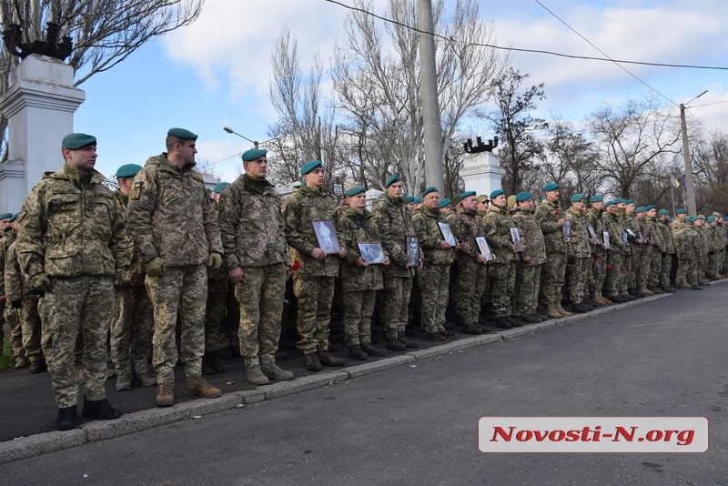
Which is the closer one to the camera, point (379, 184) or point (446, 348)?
point (446, 348)

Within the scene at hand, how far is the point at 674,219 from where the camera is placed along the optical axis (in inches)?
643

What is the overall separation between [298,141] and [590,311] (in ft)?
74.9

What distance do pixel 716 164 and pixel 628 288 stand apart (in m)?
51.6

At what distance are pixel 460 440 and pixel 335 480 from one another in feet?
3.37

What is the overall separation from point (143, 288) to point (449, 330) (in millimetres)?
4811

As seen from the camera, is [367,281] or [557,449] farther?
[367,281]

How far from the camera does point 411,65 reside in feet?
92.3

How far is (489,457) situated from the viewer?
11.8ft

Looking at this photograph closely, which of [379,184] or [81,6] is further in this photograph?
[379,184]

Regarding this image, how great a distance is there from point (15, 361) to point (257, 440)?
5211 mm

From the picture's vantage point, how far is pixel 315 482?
10.9 ft

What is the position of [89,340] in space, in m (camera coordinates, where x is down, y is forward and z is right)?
(0.81, 4.59, -2.26)

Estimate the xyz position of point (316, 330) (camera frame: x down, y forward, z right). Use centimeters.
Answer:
(106, 673, -58)

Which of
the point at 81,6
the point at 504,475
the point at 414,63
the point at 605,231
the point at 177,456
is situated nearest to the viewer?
the point at 504,475

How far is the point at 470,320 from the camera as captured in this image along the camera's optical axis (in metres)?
8.88

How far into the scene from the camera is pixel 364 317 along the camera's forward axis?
7184 millimetres

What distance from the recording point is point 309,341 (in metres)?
6.46

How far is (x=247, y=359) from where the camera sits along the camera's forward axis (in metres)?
5.71

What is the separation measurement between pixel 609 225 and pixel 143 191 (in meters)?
10.3

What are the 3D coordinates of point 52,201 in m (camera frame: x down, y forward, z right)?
(-0.33, 4.47, -2.50)

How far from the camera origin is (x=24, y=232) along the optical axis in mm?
4414

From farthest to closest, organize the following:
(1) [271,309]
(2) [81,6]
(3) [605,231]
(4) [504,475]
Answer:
(2) [81,6] > (3) [605,231] > (1) [271,309] > (4) [504,475]
